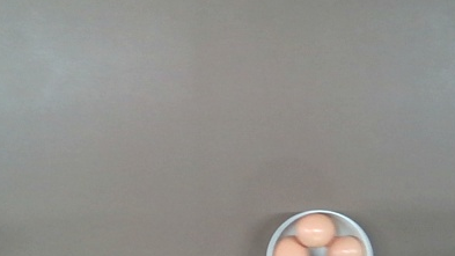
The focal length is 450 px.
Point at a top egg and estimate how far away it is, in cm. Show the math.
Pixel: (315, 227)
Edge pixels: (295, 230), (335, 230)
Apparent span = 335 - 295 = 40 px
Real span ≈ 4.6 cm
Distance = focal length * real span / apparent span = 450 * 4.6 / 40 = 51.8 cm
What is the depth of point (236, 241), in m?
0.57
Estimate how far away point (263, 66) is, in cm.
54.5
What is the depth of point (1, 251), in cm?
58.9
